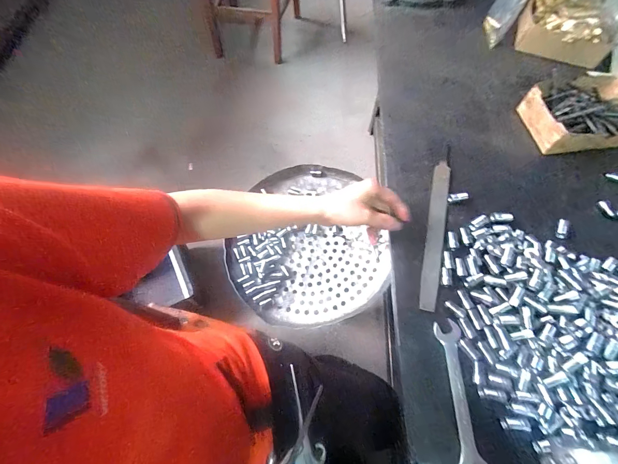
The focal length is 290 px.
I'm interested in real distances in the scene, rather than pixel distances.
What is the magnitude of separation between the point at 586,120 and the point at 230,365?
725 mm

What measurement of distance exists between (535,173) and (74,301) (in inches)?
25.35

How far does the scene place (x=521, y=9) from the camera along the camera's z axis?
0.613 metres

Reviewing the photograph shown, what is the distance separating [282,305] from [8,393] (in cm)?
49.0

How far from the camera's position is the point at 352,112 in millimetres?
1320

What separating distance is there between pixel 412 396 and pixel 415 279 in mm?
153

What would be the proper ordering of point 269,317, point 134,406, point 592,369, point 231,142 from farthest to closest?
point 231,142 > point 269,317 > point 592,369 > point 134,406

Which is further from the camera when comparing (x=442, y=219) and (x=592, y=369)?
(x=442, y=219)

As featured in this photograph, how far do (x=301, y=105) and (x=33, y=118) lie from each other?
1070mm

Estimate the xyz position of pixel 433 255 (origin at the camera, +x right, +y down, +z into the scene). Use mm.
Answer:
(186, 34, 435)

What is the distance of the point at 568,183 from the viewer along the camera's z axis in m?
0.497

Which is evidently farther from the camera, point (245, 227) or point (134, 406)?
point (245, 227)

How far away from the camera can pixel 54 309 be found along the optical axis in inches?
7.00

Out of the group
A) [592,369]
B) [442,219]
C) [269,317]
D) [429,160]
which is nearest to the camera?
[592,369]

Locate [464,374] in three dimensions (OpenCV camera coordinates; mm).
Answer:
(196, 179, 367)

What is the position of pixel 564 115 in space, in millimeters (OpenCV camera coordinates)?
(448, -204, 511)

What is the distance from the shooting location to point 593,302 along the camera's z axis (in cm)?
36.5

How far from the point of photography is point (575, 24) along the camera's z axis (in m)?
0.575

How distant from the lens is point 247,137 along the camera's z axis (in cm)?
136.5

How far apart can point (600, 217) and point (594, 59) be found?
0.354 metres

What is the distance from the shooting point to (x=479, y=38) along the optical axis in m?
0.655

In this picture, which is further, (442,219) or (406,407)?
(442,219)

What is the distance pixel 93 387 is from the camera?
18.8 centimetres
